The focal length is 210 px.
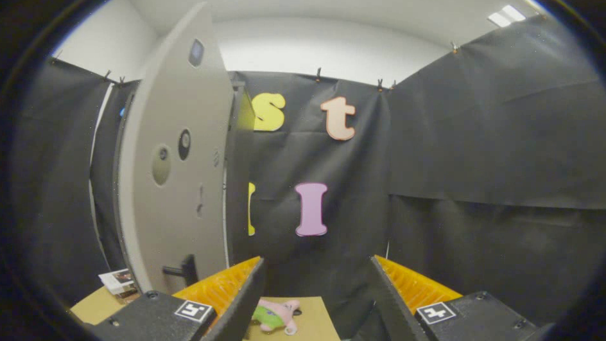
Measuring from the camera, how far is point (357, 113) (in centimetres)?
103.2

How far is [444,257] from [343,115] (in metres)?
0.899

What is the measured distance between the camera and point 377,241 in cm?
97.4

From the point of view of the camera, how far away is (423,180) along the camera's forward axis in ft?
2.492

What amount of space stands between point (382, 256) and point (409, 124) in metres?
0.798

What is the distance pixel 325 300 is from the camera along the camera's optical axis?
3.090ft

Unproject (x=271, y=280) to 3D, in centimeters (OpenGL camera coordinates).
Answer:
(-17.4, -65.7, -93.4)

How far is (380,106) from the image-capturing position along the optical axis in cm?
103.9

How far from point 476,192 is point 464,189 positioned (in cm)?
5.6

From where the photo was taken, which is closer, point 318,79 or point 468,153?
point 468,153

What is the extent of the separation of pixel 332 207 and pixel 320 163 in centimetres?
25.5

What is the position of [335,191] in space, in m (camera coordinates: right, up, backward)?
(0.157, -0.117, -0.991)

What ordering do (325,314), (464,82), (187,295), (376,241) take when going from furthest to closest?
1. (376,241)
2. (325,314)
3. (464,82)
4. (187,295)

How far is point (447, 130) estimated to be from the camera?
2.062 ft

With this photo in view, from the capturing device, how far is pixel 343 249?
3.193 feet

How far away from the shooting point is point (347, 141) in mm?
1017

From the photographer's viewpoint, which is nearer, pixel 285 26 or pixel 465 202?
pixel 465 202

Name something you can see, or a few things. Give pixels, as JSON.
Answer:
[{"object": "dark handle", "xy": [181, 270]}, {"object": "grey shoe cabinet door", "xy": [175, 170]}]
